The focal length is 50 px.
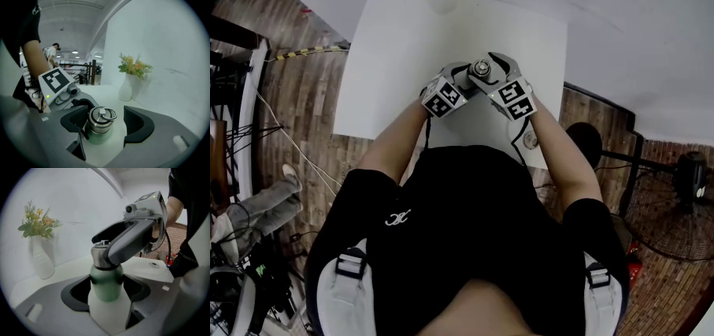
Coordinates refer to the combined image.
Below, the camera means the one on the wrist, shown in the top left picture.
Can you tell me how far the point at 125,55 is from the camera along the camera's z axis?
440mm

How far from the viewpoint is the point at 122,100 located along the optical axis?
34.9 centimetres

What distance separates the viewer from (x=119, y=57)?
1.716ft

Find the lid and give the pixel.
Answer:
(100, 119)

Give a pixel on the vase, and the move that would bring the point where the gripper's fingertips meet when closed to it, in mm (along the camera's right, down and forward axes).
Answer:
(126,86), offset (153, -20, 222)

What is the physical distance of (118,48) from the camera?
20.34 inches

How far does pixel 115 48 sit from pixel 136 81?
0.500m

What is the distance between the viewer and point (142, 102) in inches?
11.93

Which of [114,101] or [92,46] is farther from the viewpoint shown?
[92,46]

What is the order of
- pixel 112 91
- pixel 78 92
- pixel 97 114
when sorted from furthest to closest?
pixel 112 91, pixel 78 92, pixel 97 114

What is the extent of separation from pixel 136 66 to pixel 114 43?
0.559m

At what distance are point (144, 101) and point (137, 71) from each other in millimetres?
226

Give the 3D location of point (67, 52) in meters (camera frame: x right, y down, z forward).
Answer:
(-3.047, -2.381, 2.969)

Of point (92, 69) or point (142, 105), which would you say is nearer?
point (142, 105)

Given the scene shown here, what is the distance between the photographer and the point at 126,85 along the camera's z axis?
1.079ft

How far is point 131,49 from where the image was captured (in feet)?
1.210

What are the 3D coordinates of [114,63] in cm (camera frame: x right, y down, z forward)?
(11.9, -23.4, 59.6)

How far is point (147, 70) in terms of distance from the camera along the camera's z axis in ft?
0.784

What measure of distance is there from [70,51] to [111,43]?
413.6 centimetres
